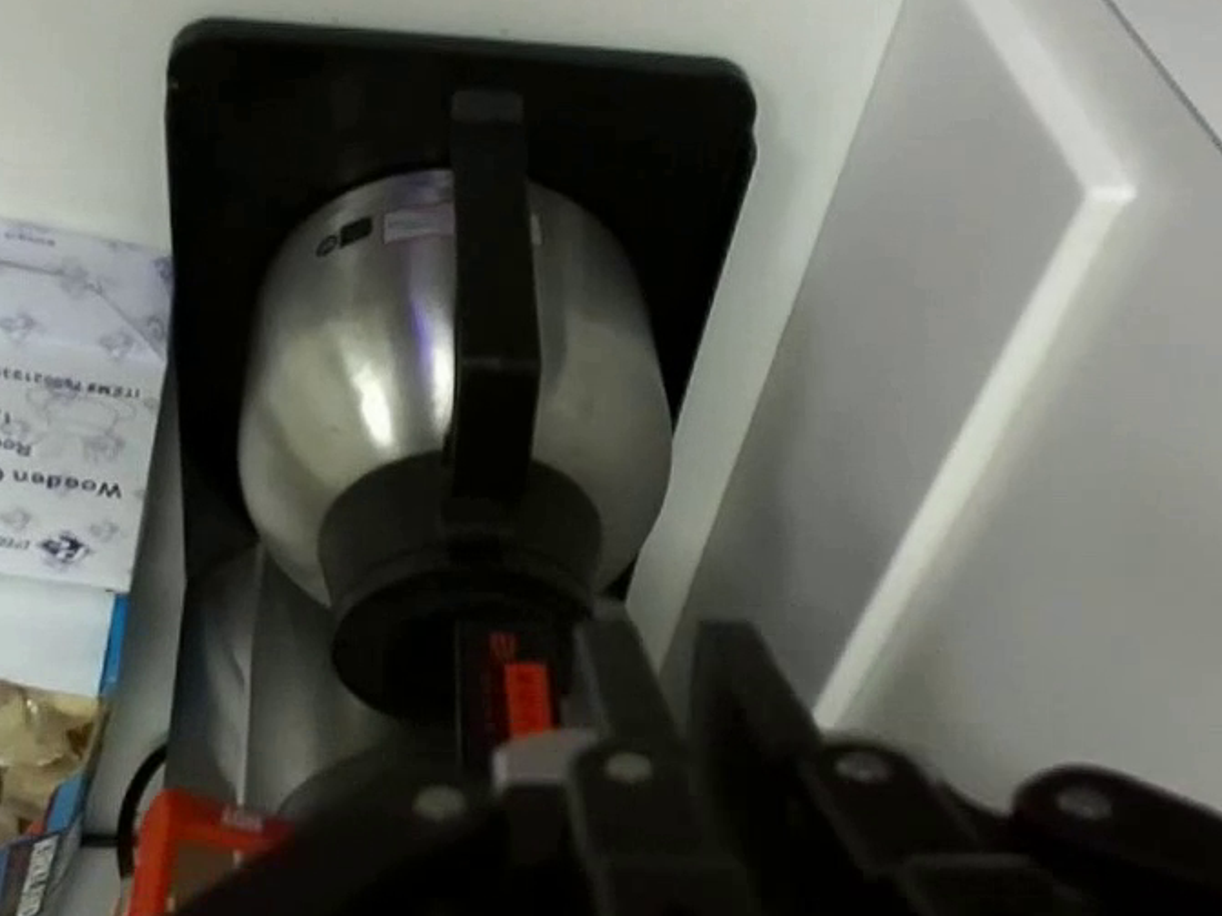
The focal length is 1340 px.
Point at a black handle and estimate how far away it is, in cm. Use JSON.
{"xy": [496, 314], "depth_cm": 39.3}
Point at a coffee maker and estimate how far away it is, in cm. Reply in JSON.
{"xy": [456, 201], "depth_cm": 41.6}
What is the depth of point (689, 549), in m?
0.709
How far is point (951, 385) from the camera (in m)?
0.445
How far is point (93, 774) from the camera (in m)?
0.663
